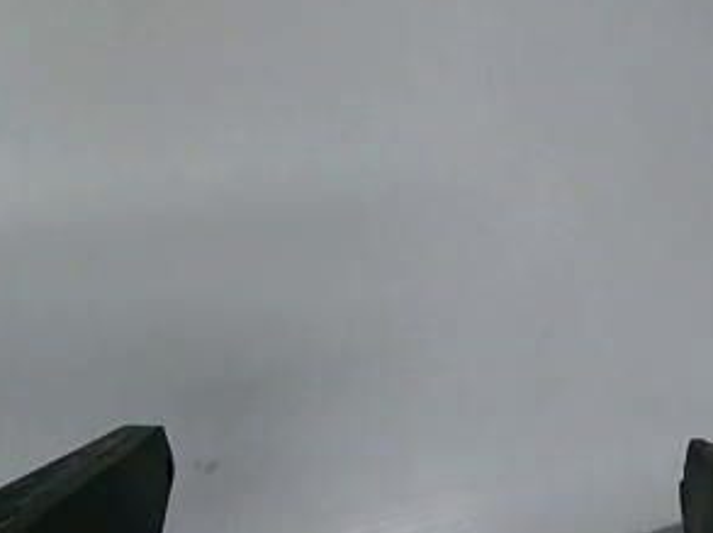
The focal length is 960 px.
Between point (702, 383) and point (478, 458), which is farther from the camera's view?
point (702, 383)

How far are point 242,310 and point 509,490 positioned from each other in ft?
0.491

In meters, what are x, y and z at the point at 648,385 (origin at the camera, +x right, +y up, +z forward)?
(0.143, -0.058, 0.455)

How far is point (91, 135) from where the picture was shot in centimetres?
34.0

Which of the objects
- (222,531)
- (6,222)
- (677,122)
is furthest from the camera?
(677,122)

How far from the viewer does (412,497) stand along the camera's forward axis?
0.397 metres

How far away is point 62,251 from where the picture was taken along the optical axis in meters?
0.336

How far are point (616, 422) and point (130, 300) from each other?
23.6 centimetres

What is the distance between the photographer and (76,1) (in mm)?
338

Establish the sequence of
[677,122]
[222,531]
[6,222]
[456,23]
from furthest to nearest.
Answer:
[677,122] > [456,23] > [222,531] > [6,222]

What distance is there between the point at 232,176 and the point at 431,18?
10.9cm

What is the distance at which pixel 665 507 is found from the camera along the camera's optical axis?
46.2 centimetres

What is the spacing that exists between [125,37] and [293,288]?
0.106 metres

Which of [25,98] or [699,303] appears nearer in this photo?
[25,98]

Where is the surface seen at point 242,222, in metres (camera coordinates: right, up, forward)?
(-0.042, 0.016, 0.364)

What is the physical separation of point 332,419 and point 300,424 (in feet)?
0.044

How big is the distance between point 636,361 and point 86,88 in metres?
0.273

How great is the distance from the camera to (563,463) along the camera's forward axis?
43.3 cm

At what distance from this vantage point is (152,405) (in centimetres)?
34.9

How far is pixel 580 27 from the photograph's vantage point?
0.432 m

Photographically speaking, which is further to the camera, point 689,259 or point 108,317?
point 689,259

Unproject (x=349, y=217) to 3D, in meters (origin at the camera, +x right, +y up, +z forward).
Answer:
(-0.002, 0.019, 0.383)

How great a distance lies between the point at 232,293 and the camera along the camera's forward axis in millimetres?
362
